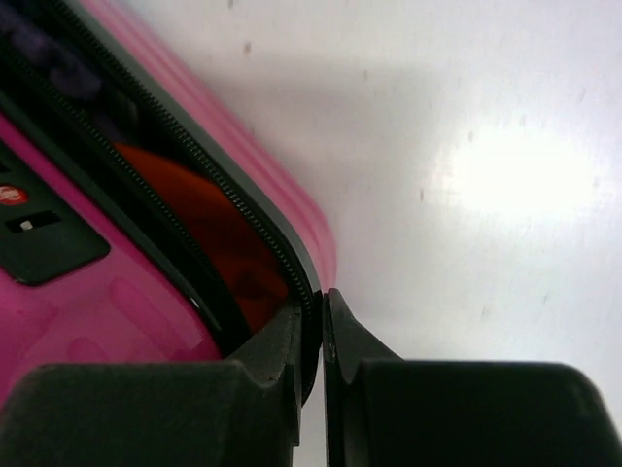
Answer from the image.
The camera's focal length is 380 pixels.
What is the fingertip distance to the dark zipper track near <305, 296>, in millimetres? Digits only.

24

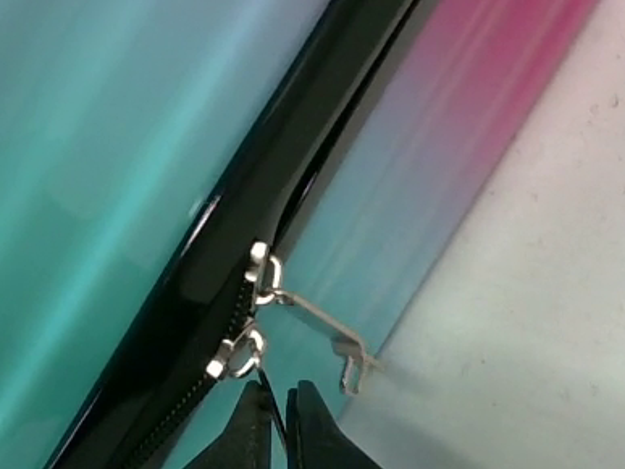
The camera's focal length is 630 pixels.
What is the fingertip distance to the zipper track near <178, 413>, in millimetres? Digits only.

24

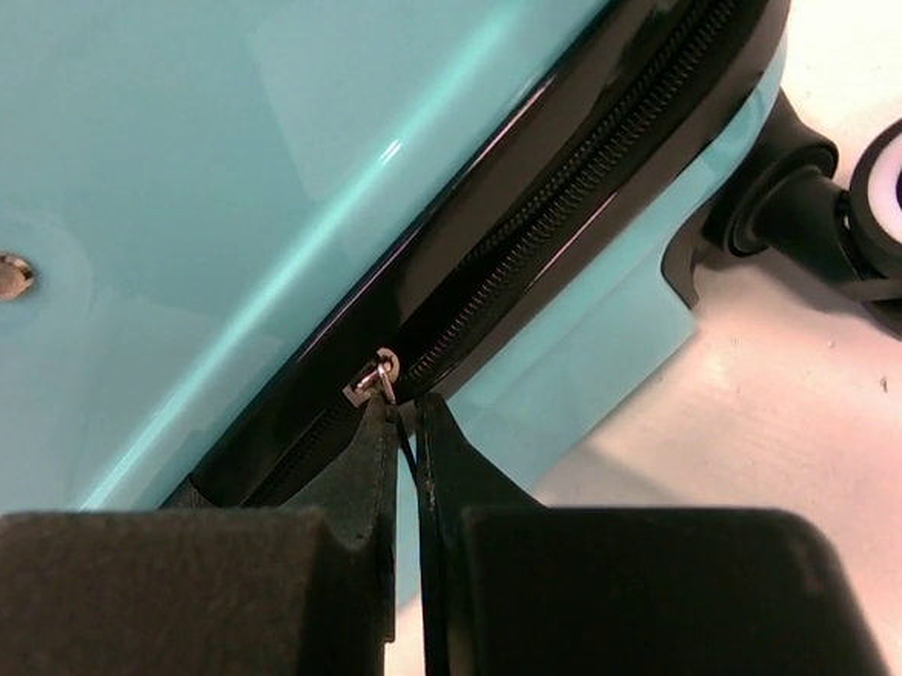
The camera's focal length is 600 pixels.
What is the fingertip distance to the silver zipper slider near <377, 377>, in millimetres? Digits only.

13

